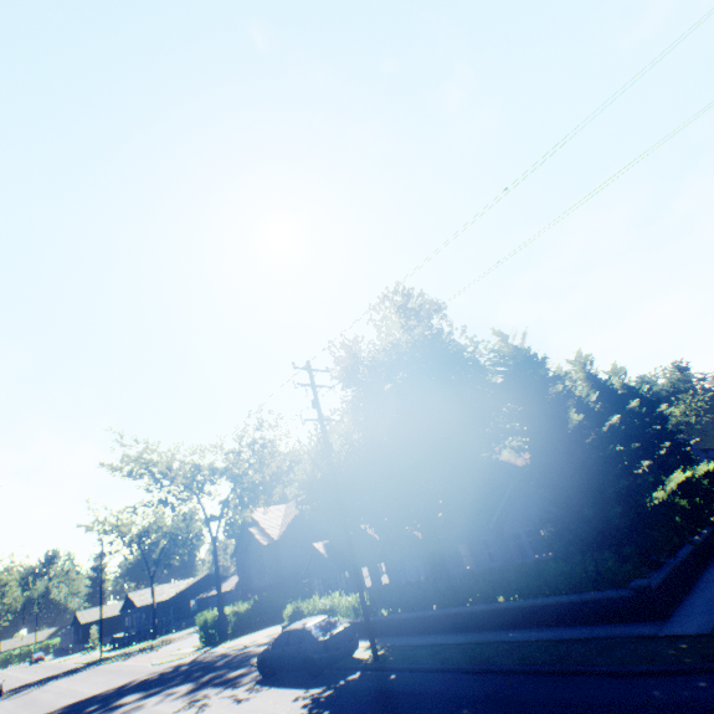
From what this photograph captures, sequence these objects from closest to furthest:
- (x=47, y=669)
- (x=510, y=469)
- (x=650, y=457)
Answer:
(x=650, y=457) → (x=510, y=469) → (x=47, y=669)

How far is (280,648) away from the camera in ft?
49.7

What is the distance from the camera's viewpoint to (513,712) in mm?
7815

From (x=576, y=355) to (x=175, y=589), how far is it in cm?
6783

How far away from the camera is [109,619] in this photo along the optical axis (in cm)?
7419

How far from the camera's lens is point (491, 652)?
1132 centimetres

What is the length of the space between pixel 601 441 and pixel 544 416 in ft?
16.2

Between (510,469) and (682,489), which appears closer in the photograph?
(682,489)

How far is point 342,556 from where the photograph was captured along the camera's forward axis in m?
33.2

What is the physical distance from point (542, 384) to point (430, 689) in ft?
37.4

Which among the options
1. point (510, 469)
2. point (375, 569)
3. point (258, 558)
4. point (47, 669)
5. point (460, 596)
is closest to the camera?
point (460, 596)

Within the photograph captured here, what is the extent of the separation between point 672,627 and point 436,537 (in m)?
10.6

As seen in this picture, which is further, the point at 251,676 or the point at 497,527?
the point at 497,527

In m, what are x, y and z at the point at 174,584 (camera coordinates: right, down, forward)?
(-30.33, 38.07, 63.43)

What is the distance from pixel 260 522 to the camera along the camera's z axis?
43.6 meters

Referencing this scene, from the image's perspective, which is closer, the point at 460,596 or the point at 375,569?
the point at 460,596

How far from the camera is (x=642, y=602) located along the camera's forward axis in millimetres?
10863

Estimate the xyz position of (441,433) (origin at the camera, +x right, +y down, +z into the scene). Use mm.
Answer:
(3721, 3555, 17709)

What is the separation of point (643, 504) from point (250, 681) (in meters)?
16.5

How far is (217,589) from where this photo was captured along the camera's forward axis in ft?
105

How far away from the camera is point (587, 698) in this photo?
764 cm

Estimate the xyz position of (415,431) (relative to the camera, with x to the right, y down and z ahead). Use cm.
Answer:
(261, 351, 1803)

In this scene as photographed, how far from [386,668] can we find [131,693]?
1597cm
